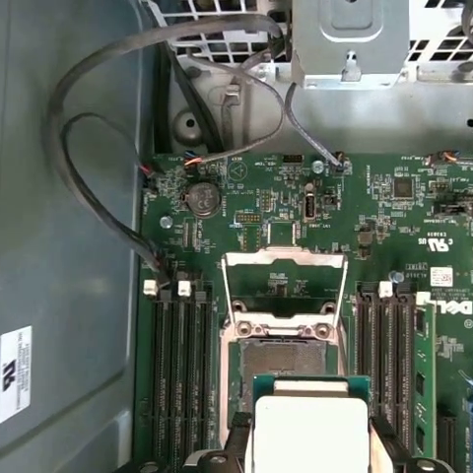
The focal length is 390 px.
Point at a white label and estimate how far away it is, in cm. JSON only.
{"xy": [20, 372], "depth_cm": 13.9}
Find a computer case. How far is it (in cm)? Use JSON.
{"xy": [42, 197], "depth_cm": 15.1}
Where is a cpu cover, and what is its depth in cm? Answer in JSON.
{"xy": [284, 286], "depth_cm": 23.9}
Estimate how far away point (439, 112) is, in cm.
25.5
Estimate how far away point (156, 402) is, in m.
0.236
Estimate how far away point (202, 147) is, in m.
0.264
